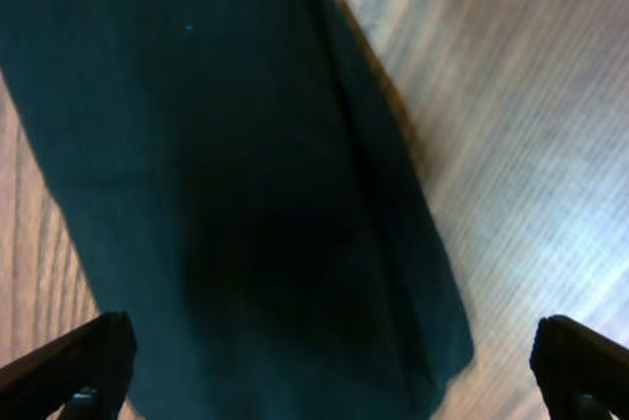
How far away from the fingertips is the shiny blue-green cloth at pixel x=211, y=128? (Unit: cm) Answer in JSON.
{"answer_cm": 7.3}

